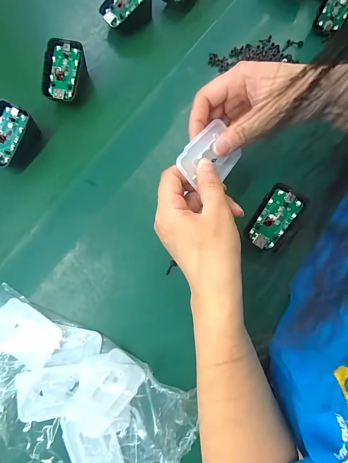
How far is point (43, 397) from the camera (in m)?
0.252
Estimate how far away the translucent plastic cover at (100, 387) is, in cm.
25.4
